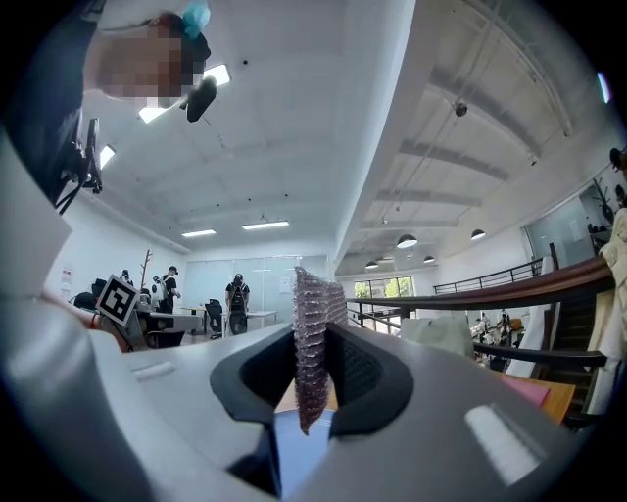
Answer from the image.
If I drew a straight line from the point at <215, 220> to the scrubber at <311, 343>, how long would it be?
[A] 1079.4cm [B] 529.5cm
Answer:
[B] 529.5cm
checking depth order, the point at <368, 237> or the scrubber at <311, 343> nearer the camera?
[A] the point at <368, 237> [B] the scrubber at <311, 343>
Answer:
[B] the scrubber at <311, 343>
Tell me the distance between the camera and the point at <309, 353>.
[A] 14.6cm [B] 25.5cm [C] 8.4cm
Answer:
[C] 8.4cm
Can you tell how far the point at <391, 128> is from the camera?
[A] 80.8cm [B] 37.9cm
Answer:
[A] 80.8cm
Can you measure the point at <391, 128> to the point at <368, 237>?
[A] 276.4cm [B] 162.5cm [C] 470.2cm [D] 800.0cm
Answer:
[C] 470.2cm
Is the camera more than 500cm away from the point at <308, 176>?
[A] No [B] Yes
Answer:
[A] No
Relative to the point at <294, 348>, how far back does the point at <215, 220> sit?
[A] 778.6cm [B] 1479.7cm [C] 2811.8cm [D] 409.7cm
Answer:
[D] 409.7cm
